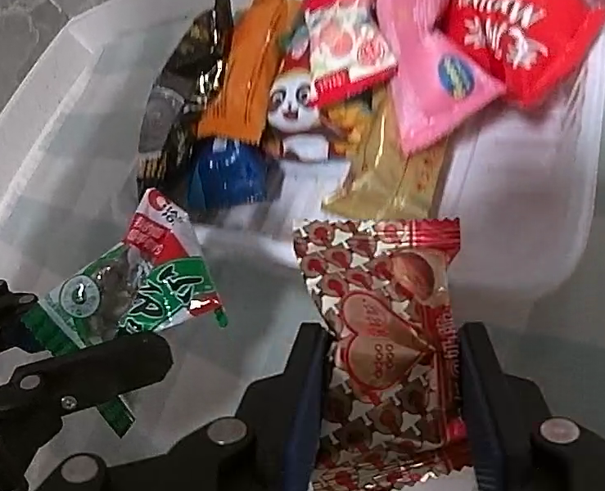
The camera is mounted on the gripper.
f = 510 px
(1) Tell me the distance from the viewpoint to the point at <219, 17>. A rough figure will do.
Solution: Approximately 26 cm.
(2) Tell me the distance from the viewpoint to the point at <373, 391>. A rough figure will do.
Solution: Approximately 11 cm.
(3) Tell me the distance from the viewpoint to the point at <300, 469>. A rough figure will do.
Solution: Approximately 8 cm.
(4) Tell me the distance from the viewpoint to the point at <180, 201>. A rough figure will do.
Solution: Approximately 28 cm.
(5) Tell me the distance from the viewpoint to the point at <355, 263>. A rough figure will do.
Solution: Approximately 12 cm.
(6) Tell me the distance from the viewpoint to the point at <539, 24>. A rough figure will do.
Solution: Approximately 16 cm.
